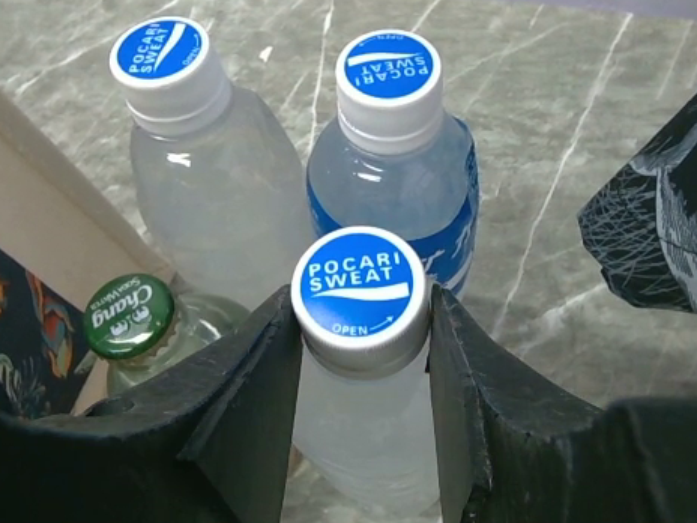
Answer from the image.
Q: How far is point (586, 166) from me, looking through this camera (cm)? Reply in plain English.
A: Looking through the camera, point (586, 166) is about 38.1 centimeters away.
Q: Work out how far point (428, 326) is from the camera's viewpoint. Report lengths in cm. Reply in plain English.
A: Relative to the camera, point (428, 326) sits at a depth of 13.7 centimeters.
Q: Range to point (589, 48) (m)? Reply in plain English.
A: From the viewpoint of this photo, point (589, 48) is 0.427 meters away.
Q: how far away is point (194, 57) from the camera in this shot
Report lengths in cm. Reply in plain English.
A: Along the camera's viewing axis, point (194, 57) is 16.7 centimeters out.
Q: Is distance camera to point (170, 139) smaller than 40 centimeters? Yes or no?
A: Yes.
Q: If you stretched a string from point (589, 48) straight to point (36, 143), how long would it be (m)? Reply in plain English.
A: Point (589, 48) and point (36, 143) are 0.376 meters apart.
